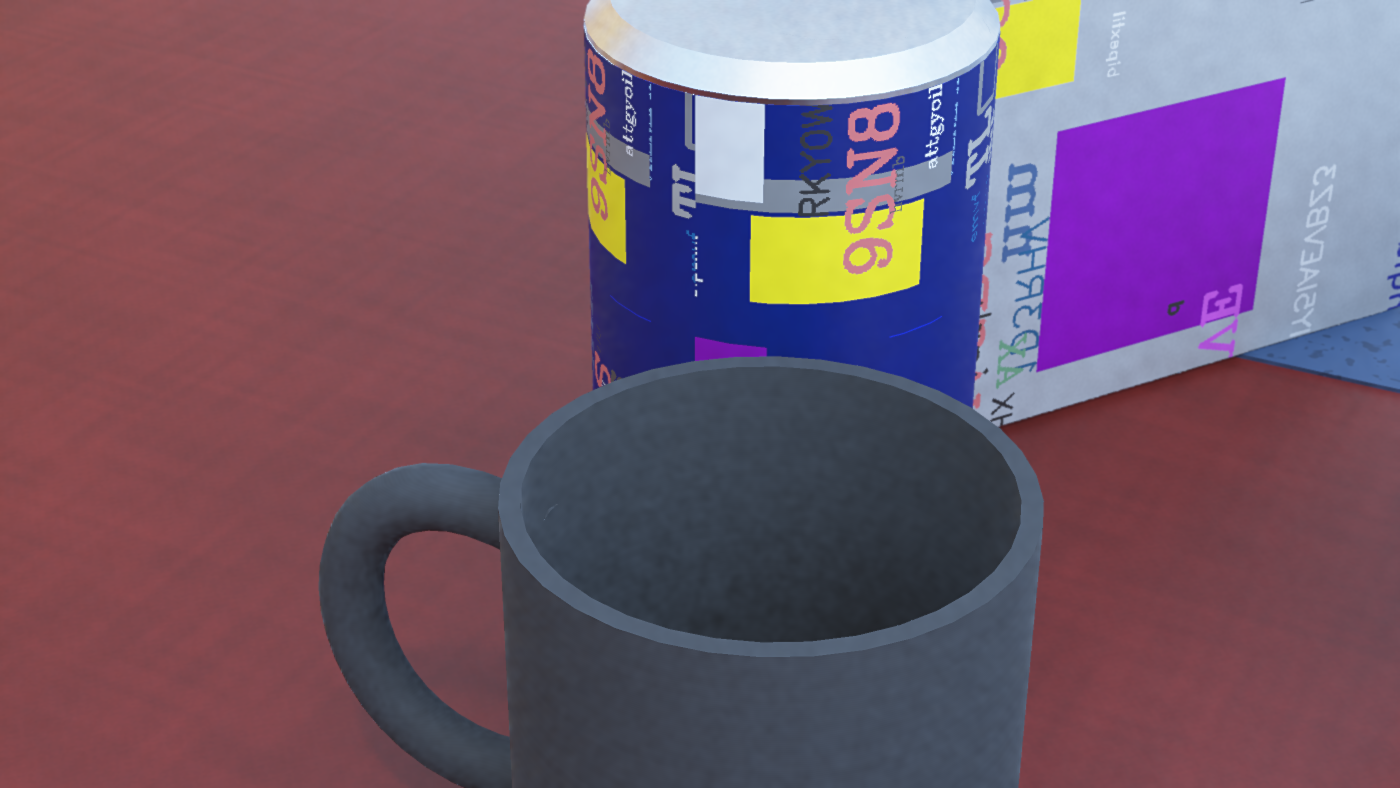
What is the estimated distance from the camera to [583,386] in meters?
0.501

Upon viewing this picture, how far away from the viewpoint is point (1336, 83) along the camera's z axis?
48.6 centimetres

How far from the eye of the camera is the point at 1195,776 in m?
0.391

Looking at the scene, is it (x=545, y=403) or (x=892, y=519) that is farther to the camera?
(x=545, y=403)

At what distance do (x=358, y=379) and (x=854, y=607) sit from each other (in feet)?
0.577

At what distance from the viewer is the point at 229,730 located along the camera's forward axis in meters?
0.401

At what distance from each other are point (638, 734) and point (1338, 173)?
0.266 meters

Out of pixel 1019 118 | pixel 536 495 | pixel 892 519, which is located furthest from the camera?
pixel 1019 118

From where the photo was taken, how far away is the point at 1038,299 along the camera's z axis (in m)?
0.473

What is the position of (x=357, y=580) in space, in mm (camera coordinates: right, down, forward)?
(-52, 28, 350)

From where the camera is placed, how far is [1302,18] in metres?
0.472

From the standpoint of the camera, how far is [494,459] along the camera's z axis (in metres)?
0.476

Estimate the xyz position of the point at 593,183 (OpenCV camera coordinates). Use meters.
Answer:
(-0.017, -0.034, 0.375)

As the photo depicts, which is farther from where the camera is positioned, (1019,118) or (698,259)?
(1019,118)

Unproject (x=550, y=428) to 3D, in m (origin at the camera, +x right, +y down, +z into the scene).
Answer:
(-0.021, 0.005, 0.329)

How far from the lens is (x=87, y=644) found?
42.2 cm

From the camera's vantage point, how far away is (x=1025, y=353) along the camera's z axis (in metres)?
0.478

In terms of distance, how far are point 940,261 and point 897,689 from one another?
0.096 metres

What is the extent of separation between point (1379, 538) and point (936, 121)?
15.6 centimetres

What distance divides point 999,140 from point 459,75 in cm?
23.8

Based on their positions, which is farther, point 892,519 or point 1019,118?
point 1019,118

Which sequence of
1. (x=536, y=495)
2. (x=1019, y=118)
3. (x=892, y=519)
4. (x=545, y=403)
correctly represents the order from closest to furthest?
1. (x=536, y=495)
2. (x=892, y=519)
3. (x=1019, y=118)
4. (x=545, y=403)

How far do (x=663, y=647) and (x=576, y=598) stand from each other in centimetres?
1.5
